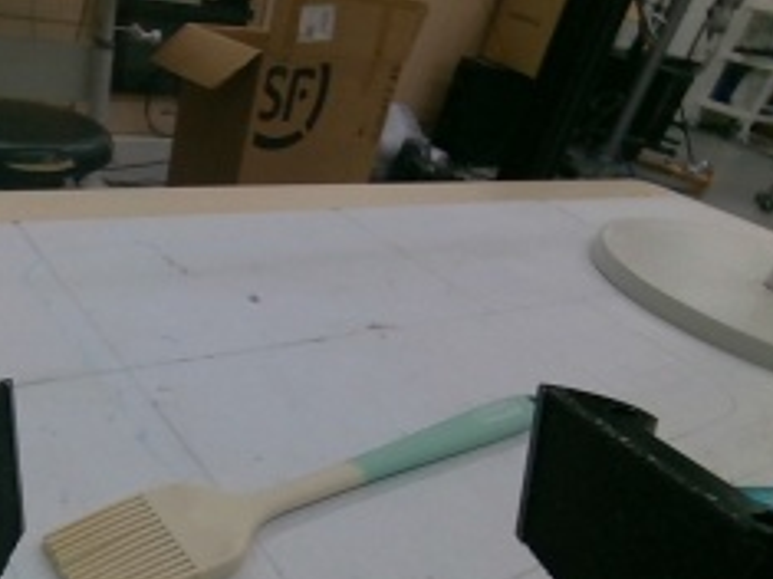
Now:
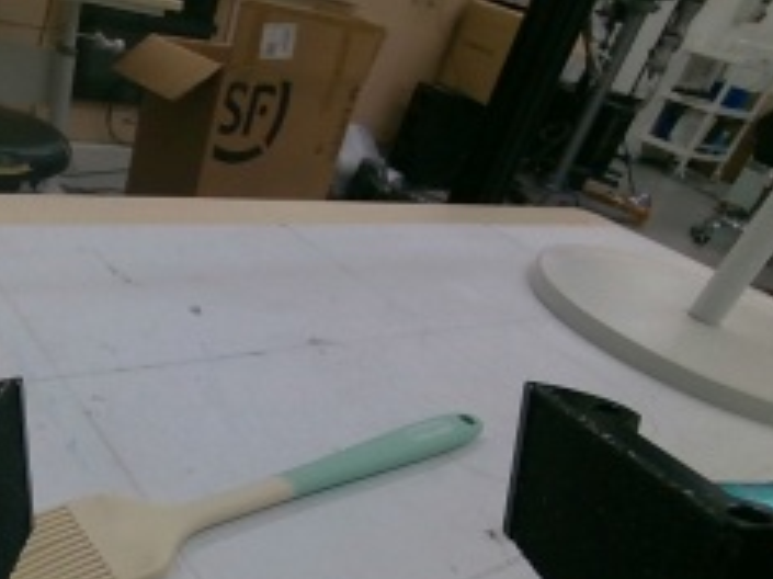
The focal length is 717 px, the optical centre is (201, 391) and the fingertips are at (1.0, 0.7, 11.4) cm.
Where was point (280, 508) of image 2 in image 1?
[350, 495]
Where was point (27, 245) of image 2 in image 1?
[83, 240]
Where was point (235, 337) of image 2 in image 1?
[295, 324]
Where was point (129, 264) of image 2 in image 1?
[185, 255]
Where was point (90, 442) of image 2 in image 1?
[160, 432]
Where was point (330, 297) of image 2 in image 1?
[387, 281]
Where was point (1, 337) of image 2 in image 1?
[66, 331]
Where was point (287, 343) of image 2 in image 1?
[348, 329]
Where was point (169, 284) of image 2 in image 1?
[225, 273]
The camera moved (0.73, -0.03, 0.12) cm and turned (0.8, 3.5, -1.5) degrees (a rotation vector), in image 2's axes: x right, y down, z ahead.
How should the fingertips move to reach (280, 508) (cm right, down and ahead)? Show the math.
In image 1: (350, 495)
Lens distortion: small
With the camera's turn undone = (350, 495) rotated by (-0.8, -3.5, 1.5) degrees = (302, 507)
Shift in x = 302 - 280 = 22 px
Pixels from centre = 302 - 201 = 101 px
Depth = (focal length · move right - pixels from centre · move ahead) / shift = (717 · 0.73 - 101 · 0.12) / 22 = (523.41 - 12.12) / 22 = 511.29 / 22 = 23.2 cm
Right of the camera = (x - centre x) · depth / focal length = (280 - 201) · 23.2 / 717 = 2.6 cm
Down from the camera = (y - centre y) · depth / focal length = (508 - 391) · 23.2 / 717 = 3.8 cm
Offset = (right, down, depth) - fingertips = (2.6, 3.8, 23.2) - (1.0, 0.7, 11.4) = (1.6, 3.1, 11.8) cm
Between the fingers? no
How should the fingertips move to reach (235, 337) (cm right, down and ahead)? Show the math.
In image 1: (295, 324)
Lens distortion: small
With the camera's turn undone = (295, 324) rotated by (-0.8, -3.5, 1.5) degrees = (252, 336)
Shift in x = 252 - 235 = 17 px
Pixels from centre = 252 - 201 = 51 px
Depth = (focal length · move right - pixels from centre · move ahead) / shift = (717 · 0.73 - 51 · 0.12) / 17 = (523.41 - 6.12) / 17 = 517.29 / 17 = 30.4 cm
Right of the camera = (x - centre x) · depth / focal length = (235 - 201) · 30.4 / 717 = 1.4 cm
Down from the camera = (y - centre y) · depth / focal length = (337 - 391) · 30.4 / 717 = -2.3 cm
Offset = (right, down, depth) - fingertips = (1.4, -2.3, 30.4) - (1.0, 0.7, 11.4) = (0.4, -3.0, 19.0) cm
Between the fingers? no
